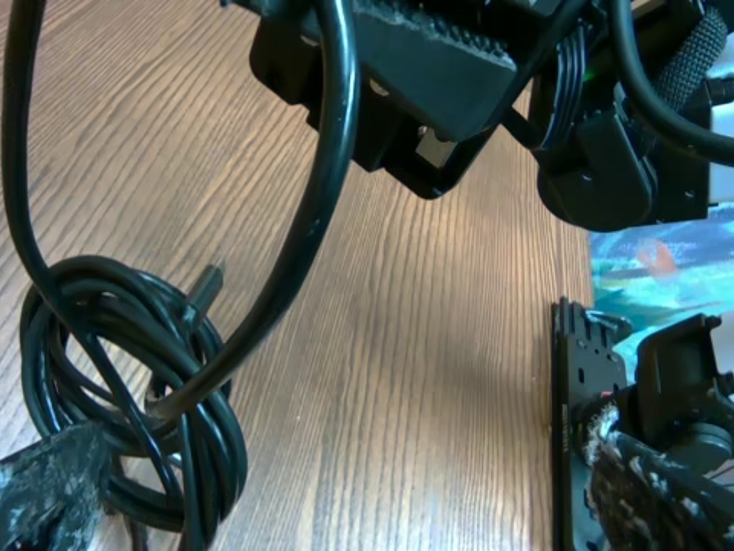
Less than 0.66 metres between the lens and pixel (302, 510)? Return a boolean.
true
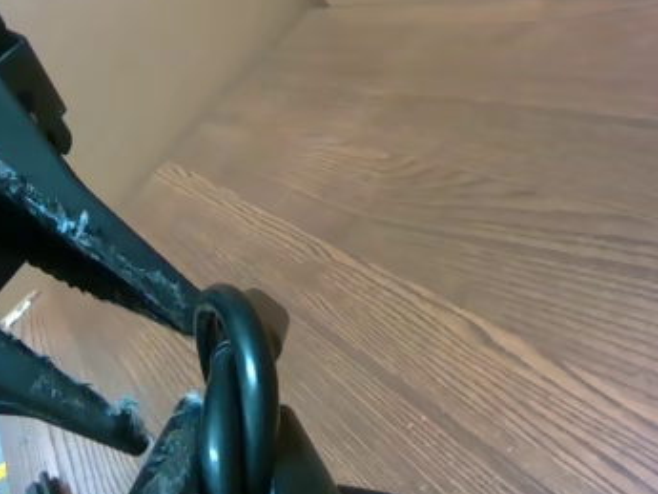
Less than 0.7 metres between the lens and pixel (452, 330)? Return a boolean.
true
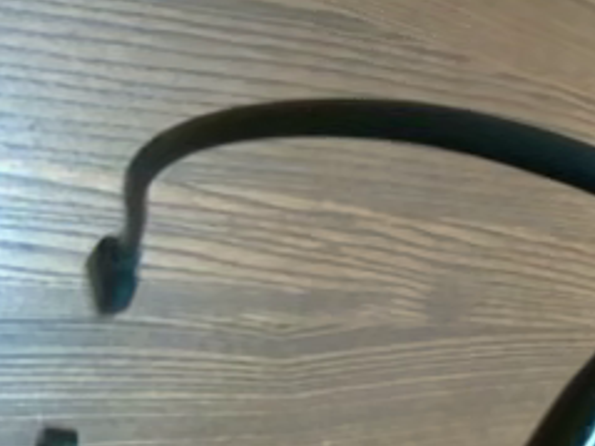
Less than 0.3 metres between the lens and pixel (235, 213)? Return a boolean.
false
